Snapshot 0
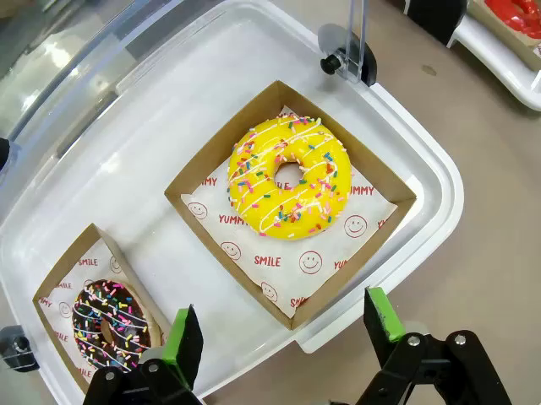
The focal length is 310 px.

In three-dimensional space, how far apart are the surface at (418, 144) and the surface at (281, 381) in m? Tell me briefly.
Estimated: 0.222m.

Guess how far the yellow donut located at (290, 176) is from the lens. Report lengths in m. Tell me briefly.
0.245m or so.

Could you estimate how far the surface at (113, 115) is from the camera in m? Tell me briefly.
0.280m, roughly.

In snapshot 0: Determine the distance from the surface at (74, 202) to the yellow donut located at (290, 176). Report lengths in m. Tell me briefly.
Around 0.228m.

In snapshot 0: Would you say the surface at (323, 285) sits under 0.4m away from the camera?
yes

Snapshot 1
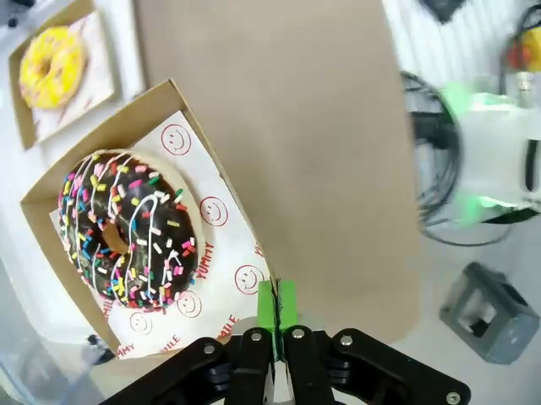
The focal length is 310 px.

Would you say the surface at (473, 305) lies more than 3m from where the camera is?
no

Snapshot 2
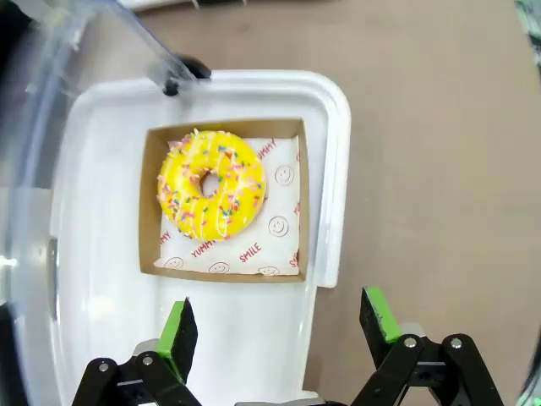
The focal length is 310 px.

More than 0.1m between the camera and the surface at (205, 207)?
yes

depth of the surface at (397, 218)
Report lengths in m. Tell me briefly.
It's 0.251m away.

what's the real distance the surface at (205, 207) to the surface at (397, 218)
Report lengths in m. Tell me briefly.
Somewhere around 0.163m.

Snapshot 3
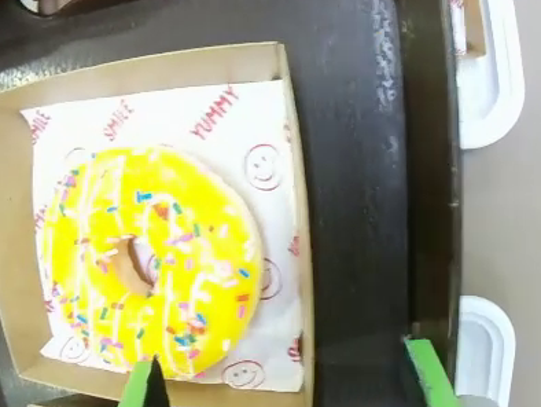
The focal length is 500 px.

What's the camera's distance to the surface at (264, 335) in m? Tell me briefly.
0.184m.

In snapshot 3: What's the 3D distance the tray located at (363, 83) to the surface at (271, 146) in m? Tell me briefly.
The distance is about 0.041m.

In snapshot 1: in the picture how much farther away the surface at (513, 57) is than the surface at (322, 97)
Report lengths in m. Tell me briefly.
0.058m.

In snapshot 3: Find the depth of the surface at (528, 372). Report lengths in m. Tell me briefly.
The camera is 0.376m from the surface at (528, 372).

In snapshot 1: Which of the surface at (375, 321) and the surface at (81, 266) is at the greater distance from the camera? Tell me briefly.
The surface at (375, 321), I'd say.

